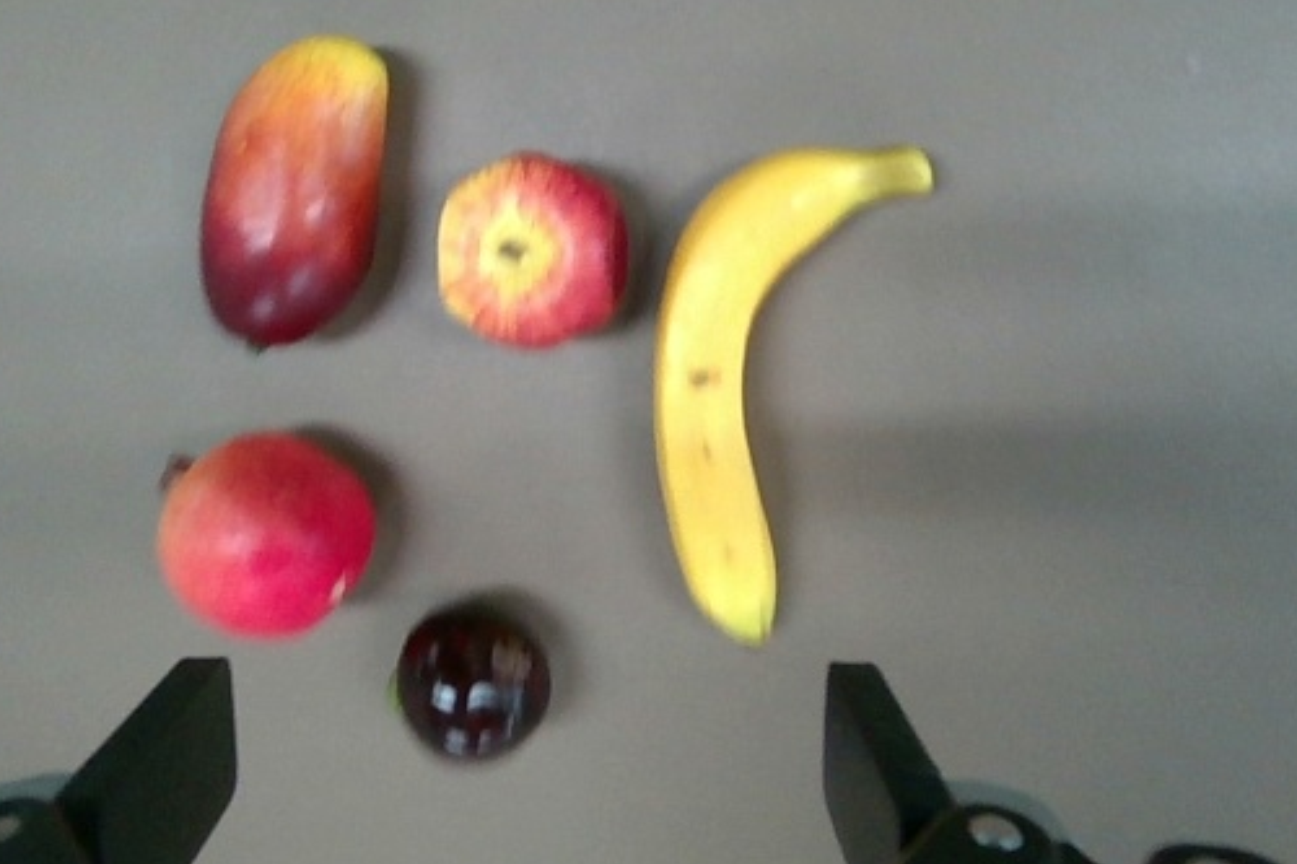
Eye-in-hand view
Q1. To push the banana away from the apple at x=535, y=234, which side of the banana does my hand go on, left or right, from the camera's view?
A1. left

Q2. An arrow drawn on the photo from the banana to the dark fruit at x=470, y=675 points which way horizontally, right or left?
A2. left

Q3. To drag the apple away from the plain red fruit at x=268, y=520, should I pull it rightward in the picture?
A3. yes

Q4. If the plain red fruit at x=268, y=520 were moved to the other side of the dark fruit at x=470, y=675, which way would it travel in the picture, left or right?
A4. right

